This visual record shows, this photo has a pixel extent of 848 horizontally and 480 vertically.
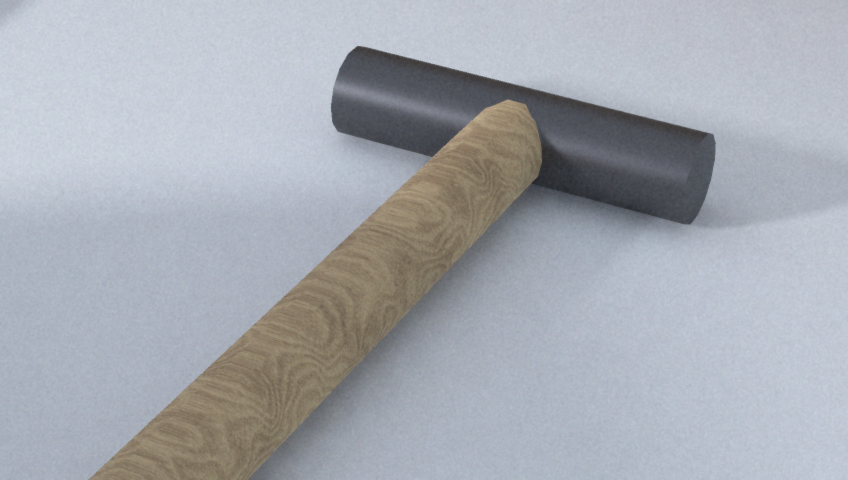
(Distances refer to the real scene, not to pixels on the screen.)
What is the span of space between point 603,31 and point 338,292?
0.765ft

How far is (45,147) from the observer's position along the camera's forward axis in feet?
2.127

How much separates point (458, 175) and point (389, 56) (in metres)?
0.072

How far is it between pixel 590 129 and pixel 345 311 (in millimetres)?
120

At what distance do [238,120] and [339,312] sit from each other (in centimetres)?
15.1

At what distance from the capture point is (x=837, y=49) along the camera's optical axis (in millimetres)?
738

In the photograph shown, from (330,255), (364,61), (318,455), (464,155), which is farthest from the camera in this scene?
(364,61)

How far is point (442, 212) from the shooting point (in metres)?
0.579

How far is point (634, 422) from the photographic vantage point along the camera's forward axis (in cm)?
54.0

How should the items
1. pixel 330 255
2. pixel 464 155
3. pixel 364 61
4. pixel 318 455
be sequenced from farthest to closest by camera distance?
pixel 364 61, pixel 464 155, pixel 330 255, pixel 318 455

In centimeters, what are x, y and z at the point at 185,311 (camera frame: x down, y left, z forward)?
(1.9, 6.2, 57.4)

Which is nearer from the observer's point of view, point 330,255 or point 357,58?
point 330,255

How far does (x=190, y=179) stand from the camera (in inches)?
25.04

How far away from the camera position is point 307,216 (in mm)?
621

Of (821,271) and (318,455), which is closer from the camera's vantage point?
(318,455)

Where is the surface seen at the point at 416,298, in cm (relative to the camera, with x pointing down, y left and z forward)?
(1.5, 0.2, 56.6)

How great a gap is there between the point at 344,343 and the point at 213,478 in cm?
6.2

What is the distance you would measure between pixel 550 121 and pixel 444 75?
37mm

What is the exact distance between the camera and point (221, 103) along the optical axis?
0.679 m

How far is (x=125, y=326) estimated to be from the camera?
0.566 metres

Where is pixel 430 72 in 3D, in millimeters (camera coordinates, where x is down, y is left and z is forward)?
(-49, -2, 645)

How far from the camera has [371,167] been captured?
64.8cm
